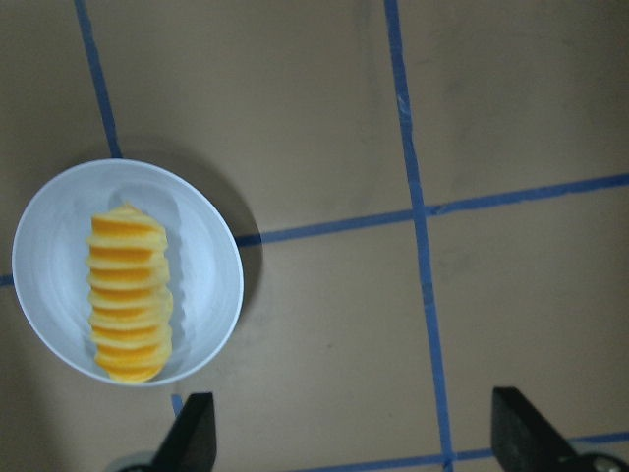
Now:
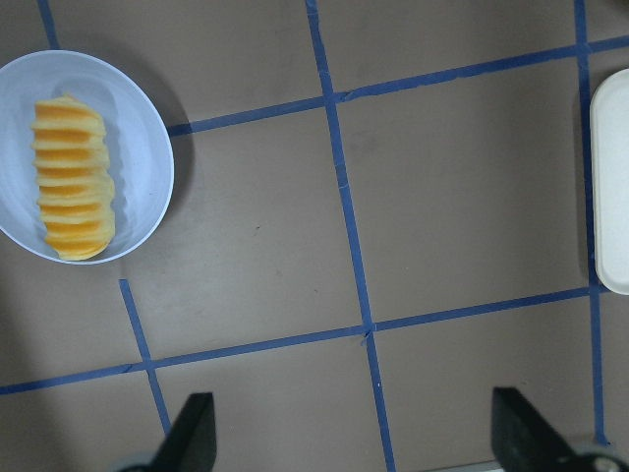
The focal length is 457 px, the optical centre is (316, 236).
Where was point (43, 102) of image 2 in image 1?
[102, 216]
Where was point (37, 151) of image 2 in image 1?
[93, 270]
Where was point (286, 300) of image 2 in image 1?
[356, 424]
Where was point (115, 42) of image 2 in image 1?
[181, 145]
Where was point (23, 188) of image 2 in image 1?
[71, 296]
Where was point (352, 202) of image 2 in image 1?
[437, 323]
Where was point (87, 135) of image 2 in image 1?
[149, 252]
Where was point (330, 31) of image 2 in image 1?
[424, 140]
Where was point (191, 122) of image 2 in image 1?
[261, 232]
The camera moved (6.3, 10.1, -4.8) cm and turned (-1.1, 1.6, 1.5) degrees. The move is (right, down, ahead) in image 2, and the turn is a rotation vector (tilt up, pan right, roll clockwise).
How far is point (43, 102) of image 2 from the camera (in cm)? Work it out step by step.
In image 1: (102, 216)
Lens distortion: small
Corrected for the turn = (102, 216) rotated by (1.1, -1.6, -1.5) degrees = (85, 213)
Shift in y = 213 - 102 = 111 px
Pixels from centre = 213 - 236 = -23 px
Depth = (focal length · move down - pixels from centre · move ahead) / shift = (457 · 10.1 - (-23) · (-4.8)) / 111 = (4615.7 - 110.4) / 111 = 4505.3 / 111 = 40.6 cm
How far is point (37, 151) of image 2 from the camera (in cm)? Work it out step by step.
In image 1: (93, 270)
Lens distortion: small
Corrected for the turn = (93, 270) rotated by (1.1, -1.6, -1.5) degrees = (78, 268)
Shift in y = 268 - 151 = 117 px
Pixels from centre = 268 - 236 = 32 px
Depth = (focal length · move down - pixels from centre · move ahead) / shift = (457 · 10.1 - 32 · (-4.8)) / 117 = (4615.7 - (-153.6)) / 117 = 4769.3 / 117 = 40.8 cm
